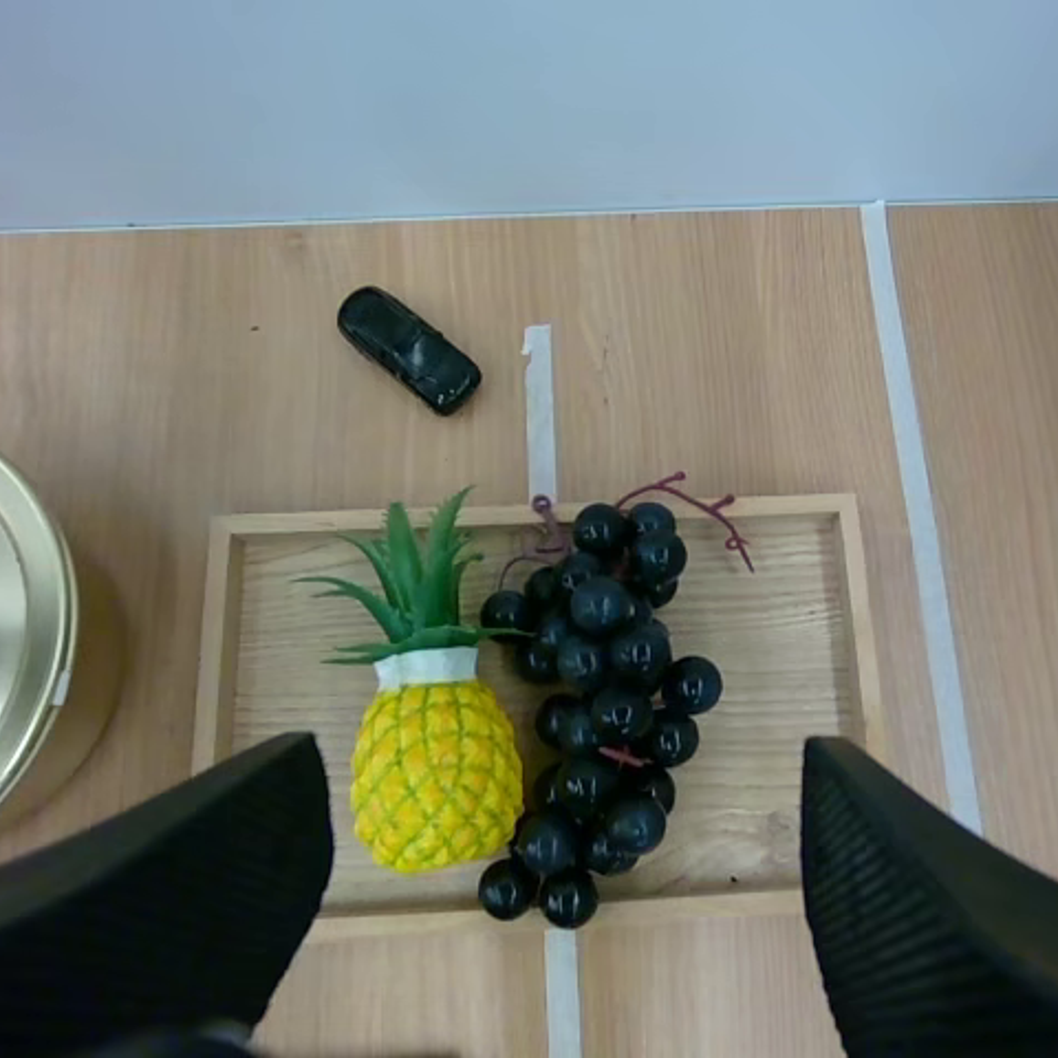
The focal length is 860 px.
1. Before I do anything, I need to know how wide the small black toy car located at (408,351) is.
Best guess: 0.027 m.
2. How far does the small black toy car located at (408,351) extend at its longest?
I'd put the small black toy car located at (408,351) at 0.068 m.
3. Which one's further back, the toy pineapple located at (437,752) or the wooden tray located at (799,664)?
The wooden tray is more distant.
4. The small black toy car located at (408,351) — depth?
The depth is 0.364 m.
